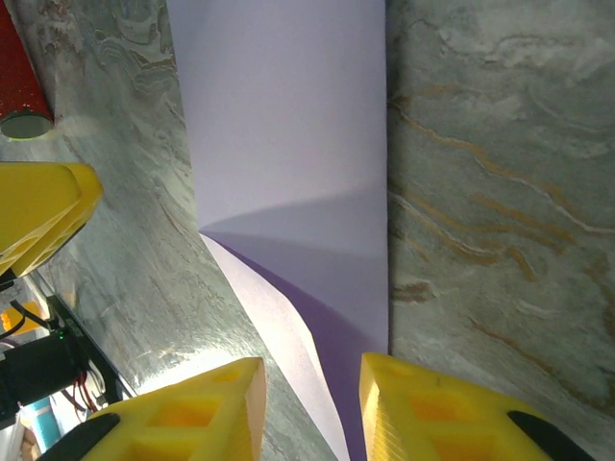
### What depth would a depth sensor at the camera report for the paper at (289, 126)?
4.9 inches.

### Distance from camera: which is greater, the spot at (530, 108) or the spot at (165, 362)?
The spot at (165, 362).

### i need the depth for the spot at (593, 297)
3.0 inches.

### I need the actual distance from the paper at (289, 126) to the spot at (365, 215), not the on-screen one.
1.6 inches.

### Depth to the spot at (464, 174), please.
3.5 inches.

